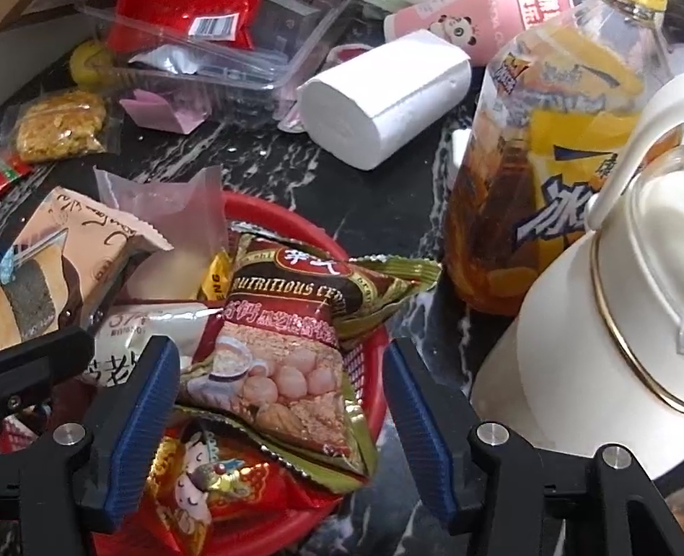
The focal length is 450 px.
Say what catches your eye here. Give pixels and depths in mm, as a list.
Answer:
- cereal packet (290, 350): 132 mm

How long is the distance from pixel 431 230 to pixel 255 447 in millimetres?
194

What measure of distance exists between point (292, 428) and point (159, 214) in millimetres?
105

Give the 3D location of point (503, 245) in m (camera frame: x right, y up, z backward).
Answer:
(0.075, 0.013, -0.197)

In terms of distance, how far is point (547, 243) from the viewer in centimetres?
18.6

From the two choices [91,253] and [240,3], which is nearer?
[91,253]

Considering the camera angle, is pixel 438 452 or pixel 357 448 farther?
pixel 357 448

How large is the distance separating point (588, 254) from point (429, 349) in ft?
0.403

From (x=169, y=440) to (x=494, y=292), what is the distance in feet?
0.548

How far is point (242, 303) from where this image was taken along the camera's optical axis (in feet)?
0.461

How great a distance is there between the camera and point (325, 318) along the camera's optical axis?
138 millimetres

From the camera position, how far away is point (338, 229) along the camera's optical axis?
11.13 inches

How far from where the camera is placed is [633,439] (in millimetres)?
111

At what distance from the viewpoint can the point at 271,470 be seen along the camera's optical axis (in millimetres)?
132

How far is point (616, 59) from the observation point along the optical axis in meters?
0.130

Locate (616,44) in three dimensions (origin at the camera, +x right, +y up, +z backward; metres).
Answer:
(0.109, 0.083, -0.129)

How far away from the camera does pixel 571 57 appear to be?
14.0 cm

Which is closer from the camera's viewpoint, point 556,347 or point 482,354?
point 556,347
